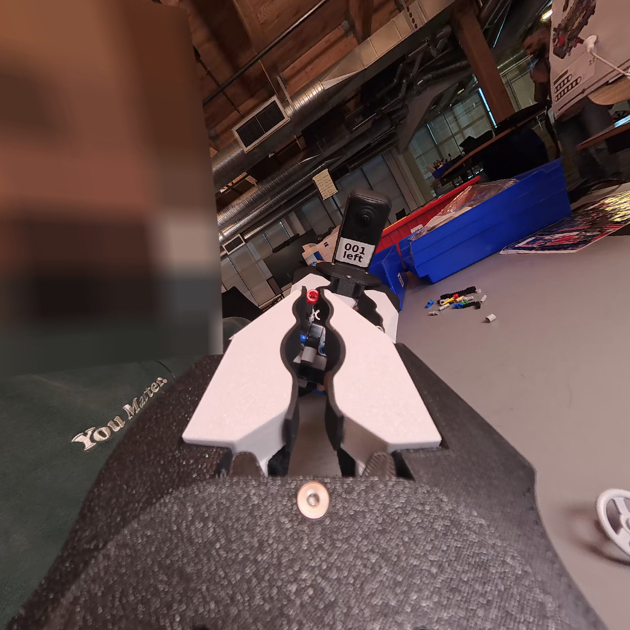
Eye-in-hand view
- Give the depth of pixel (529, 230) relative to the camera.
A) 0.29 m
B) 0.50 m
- B) 0.50 m
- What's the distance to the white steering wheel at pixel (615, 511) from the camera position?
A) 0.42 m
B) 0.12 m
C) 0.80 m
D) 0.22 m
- B) 0.12 m
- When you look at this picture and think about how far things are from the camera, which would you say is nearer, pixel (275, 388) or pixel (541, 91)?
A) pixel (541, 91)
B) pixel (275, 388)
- B) pixel (275, 388)
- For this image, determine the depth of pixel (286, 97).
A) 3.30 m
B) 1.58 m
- A) 3.30 m
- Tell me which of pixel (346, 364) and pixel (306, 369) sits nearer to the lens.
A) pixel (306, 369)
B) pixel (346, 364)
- B) pixel (346, 364)
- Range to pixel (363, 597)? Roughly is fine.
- 0.04 m
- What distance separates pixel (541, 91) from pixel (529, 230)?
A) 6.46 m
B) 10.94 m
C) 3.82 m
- C) 3.82 m
